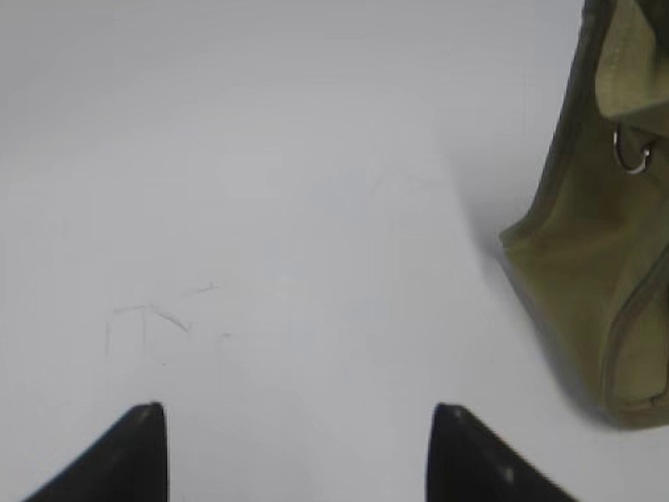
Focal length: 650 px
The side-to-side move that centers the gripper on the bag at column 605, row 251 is 18.8 cm right.
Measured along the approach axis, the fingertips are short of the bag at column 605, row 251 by 27.1 cm.
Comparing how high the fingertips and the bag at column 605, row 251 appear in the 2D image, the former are lower.
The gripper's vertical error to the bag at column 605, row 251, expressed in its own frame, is 4.8 cm down.
